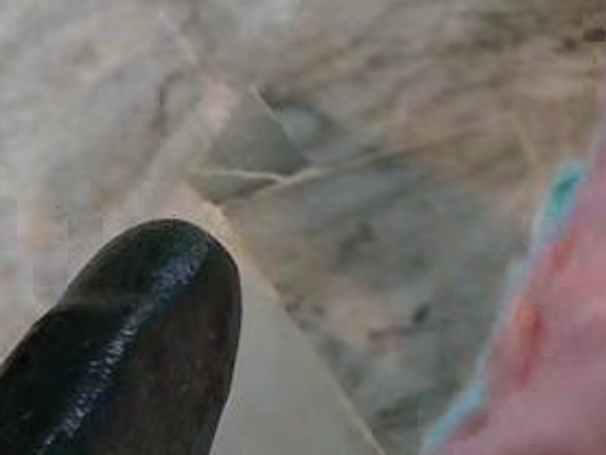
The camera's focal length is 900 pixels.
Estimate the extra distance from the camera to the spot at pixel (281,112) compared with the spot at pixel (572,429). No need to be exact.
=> Approx. 70 cm.
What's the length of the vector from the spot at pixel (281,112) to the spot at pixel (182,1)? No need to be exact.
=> Approx. 17 cm.
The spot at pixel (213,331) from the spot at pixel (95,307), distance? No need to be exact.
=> Approx. 2 cm.
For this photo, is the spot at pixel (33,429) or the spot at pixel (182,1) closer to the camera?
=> The spot at pixel (33,429).
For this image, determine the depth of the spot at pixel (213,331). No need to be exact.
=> Approx. 10 cm.
